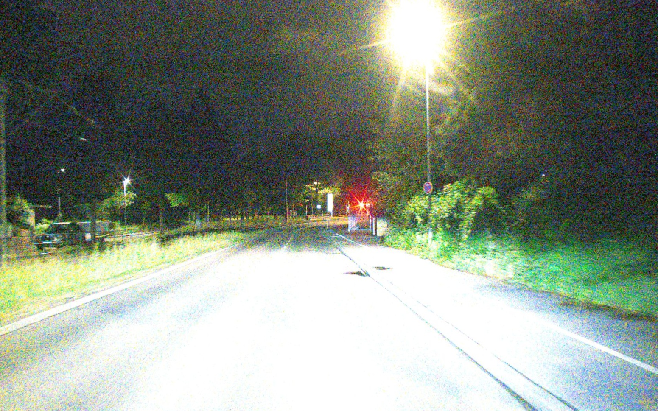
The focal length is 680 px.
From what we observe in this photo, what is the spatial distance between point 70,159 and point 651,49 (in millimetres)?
38829

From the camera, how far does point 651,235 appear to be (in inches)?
521

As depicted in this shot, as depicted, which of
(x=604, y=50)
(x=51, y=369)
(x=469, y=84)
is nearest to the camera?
(x=51, y=369)

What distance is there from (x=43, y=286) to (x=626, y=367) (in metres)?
10.5

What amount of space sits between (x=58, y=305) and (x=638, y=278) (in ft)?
31.6

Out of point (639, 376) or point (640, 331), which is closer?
point (639, 376)

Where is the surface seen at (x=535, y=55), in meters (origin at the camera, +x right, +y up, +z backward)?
(5.16, 3.58, -17.28)

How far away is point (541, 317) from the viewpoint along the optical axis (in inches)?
385

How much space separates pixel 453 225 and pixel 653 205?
10144mm

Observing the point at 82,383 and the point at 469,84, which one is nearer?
the point at 82,383

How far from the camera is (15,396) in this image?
6.08 metres

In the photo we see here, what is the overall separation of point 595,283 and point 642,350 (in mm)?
4577

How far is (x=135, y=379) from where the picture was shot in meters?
6.64

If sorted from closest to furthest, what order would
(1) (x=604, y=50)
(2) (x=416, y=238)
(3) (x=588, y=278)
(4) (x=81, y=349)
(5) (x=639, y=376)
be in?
(5) (x=639, y=376) → (4) (x=81, y=349) → (3) (x=588, y=278) → (1) (x=604, y=50) → (2) (x=416, y=238)

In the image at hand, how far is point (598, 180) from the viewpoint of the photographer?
43.5 feet

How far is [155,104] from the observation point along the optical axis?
72.2m

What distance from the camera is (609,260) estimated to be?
13274 millimetres

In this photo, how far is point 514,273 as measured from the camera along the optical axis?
15944mm

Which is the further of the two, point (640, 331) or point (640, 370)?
point (640, 331)

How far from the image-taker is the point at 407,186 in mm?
38620

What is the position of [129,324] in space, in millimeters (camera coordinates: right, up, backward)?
(-3021, -1713, -10301)

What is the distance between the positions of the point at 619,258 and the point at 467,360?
23.2ft

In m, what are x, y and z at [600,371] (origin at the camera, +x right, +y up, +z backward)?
(2.55, -1.49, -6.43)
